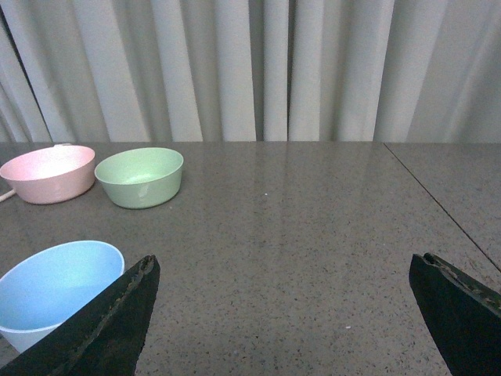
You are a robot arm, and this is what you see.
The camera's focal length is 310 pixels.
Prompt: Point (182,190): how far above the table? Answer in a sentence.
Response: Its height is 0.0 centimeters.

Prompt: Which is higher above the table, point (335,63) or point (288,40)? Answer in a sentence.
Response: Point (288,40) is higher.

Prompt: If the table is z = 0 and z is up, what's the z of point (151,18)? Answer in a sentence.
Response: It's 22.1 centimeters up.

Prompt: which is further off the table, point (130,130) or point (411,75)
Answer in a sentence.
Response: Point (411,75) is higher.

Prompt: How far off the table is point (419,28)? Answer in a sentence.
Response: It's 20.5 centimeters up.

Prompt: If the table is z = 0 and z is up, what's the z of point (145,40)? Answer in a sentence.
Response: It's 18.7 centimeters up.

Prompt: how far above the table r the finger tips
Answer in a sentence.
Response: I'd estimate 15.8 centimeters.

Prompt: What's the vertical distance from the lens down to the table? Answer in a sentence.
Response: It's 22.7 centimeters up.

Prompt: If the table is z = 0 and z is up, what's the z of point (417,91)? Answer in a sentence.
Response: It's 10.0 centimeters up.

